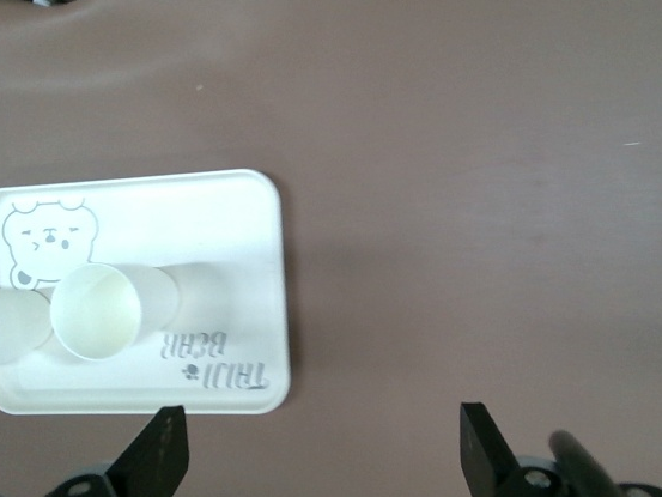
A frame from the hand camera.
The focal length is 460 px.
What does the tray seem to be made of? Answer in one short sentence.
The tray seems to be made of smooth, hard plastic.
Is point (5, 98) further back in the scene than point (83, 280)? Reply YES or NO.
YES
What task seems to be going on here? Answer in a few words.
Handling cups on a tray
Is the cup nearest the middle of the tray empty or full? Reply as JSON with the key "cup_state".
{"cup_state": "empty"}
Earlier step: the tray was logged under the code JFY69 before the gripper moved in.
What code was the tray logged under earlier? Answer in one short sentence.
The tray was logged under the code JFY69.
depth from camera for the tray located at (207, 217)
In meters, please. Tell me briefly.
The range from the camera to the tray located at (207, 217) is 0.435 metres.
